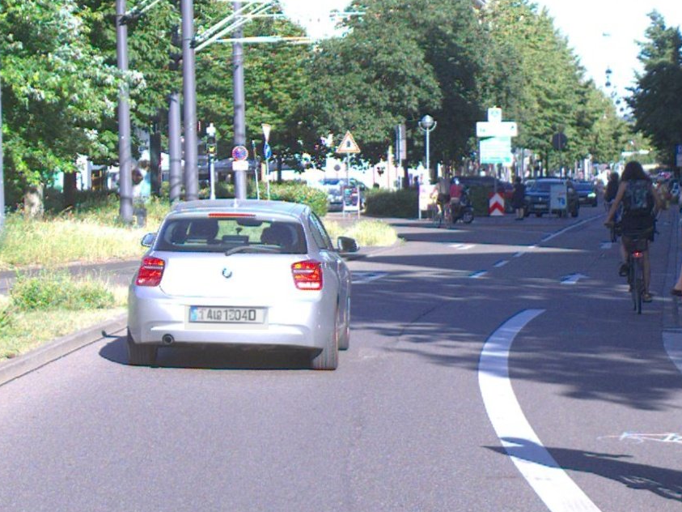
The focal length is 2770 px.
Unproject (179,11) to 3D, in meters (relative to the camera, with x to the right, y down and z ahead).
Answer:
(-3.89, -5.81, 66.46)

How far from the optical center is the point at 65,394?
20504 millimetres

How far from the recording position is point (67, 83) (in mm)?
54727

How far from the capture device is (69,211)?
61.8 meters

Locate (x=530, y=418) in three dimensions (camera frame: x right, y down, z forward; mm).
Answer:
(1298, 1103, 19120)

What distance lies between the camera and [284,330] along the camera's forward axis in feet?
72.5

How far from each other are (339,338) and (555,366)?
2698 mm

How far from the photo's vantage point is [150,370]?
22860mm

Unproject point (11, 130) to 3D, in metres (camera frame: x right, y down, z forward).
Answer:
(-6.21, -2.36, 52.04)

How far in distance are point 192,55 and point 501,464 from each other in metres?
50.8

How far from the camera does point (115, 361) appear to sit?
2380 cm

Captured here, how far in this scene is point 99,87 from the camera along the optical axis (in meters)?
54.3

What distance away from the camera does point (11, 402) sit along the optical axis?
19.6 meters

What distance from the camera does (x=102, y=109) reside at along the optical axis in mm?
58085
